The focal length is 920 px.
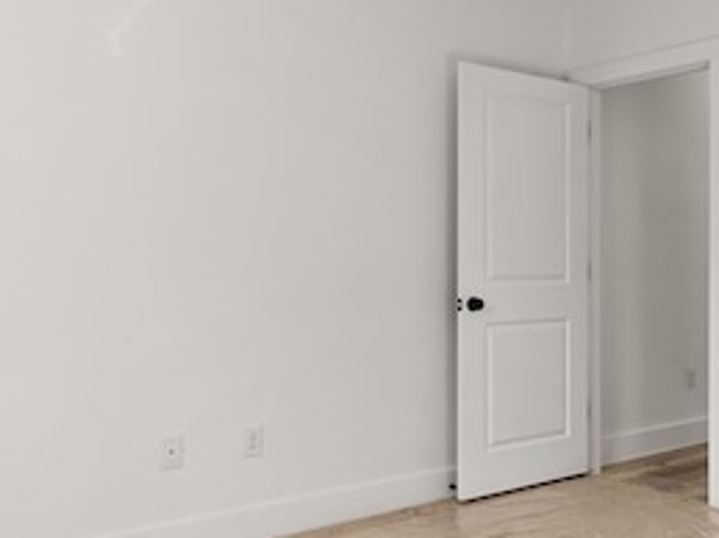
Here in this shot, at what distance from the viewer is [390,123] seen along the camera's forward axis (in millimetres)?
4217

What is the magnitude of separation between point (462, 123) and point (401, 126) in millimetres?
286

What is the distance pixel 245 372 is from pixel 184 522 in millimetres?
597

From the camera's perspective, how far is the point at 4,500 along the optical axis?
134 inches

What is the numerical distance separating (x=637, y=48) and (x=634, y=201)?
1.03m

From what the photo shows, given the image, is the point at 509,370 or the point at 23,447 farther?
the point at 509,370

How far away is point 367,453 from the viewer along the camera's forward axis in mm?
4167

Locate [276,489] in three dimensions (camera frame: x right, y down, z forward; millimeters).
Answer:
(-311, 898, 3939)

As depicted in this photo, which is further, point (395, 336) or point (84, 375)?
point (395, 336)

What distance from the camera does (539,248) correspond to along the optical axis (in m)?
4.50

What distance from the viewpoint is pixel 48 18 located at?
11.4 ft

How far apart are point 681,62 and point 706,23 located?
0.22 m

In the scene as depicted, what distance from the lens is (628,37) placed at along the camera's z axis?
439 centimetres

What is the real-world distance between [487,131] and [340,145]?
2.41 feet

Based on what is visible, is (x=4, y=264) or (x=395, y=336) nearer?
(x=4, y=264)

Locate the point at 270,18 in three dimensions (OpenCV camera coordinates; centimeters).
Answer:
(-35, -104, 391)

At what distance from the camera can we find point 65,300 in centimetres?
352

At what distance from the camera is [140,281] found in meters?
3.66

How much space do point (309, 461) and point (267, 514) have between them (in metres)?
0.26

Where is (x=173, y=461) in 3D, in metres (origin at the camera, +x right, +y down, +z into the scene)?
(-0.67, 0.72, 3.72)

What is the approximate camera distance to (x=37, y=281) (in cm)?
347
